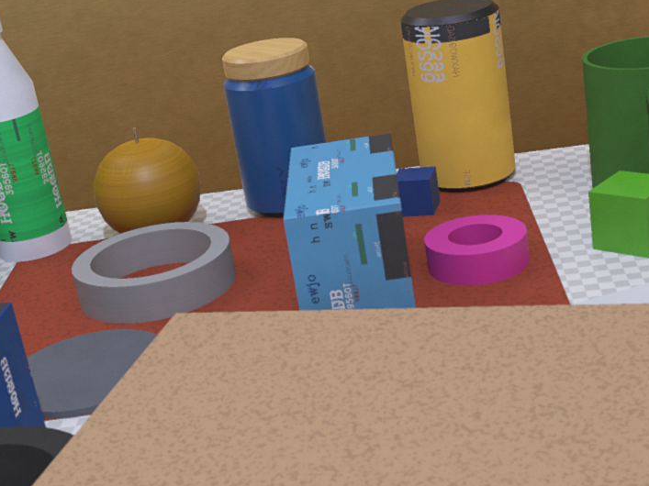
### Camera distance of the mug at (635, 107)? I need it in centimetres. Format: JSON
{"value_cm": 74.9}

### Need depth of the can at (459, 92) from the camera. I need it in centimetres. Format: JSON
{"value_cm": 81.5}

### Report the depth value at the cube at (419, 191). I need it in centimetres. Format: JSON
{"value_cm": 81.1}

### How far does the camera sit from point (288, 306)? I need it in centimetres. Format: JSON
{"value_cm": 71.7}

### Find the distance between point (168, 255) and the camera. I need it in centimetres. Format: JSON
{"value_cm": 80.6}

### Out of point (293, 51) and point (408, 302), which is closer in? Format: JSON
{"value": "point (408, 302)"}

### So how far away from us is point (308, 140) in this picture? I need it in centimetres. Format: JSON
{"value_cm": 83.7}

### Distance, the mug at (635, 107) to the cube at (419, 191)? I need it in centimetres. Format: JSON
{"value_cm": 14.9}

